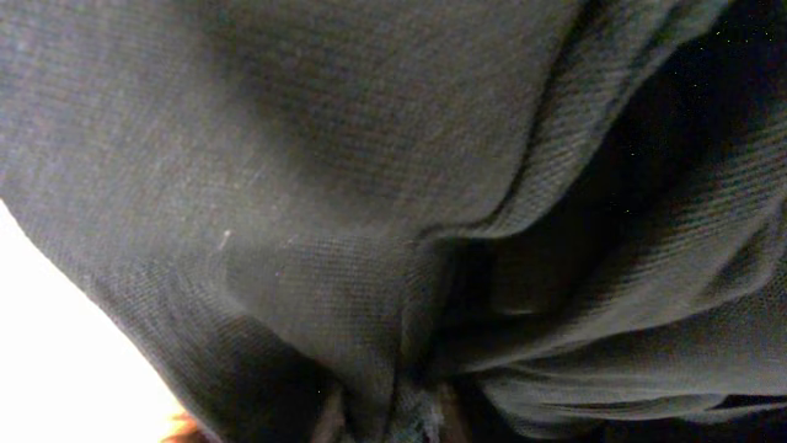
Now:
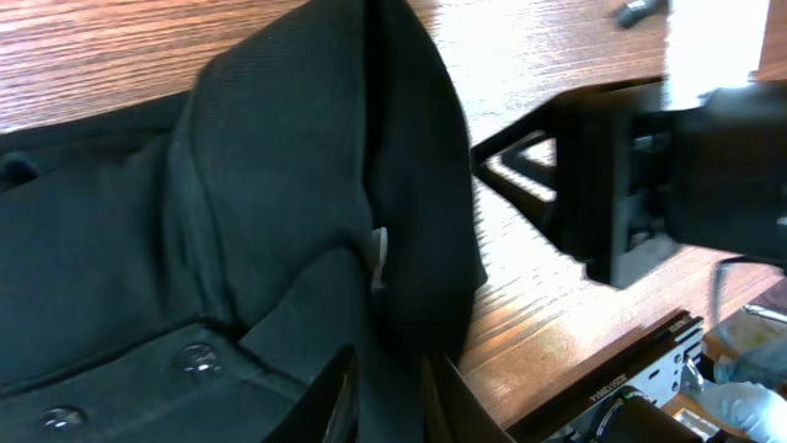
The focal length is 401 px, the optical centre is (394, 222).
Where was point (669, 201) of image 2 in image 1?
moved
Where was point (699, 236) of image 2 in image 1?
moved
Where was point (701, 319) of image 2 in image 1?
out of view
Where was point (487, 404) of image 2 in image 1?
out of view
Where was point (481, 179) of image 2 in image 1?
out of view
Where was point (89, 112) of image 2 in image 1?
out of view
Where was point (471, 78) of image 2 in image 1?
out of view
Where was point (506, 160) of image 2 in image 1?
out of view
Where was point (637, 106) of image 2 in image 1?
moved
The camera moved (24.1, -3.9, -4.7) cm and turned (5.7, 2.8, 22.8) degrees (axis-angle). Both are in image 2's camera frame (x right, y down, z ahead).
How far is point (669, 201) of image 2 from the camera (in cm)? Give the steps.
Same point in image 1: it moved, so can't triangulate
Depth by eye ≈ 13.2 cm
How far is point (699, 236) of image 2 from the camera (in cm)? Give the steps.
Same point in image 1: it moved, so can't triangulate
Depth by eye ≈ 13.0 cm
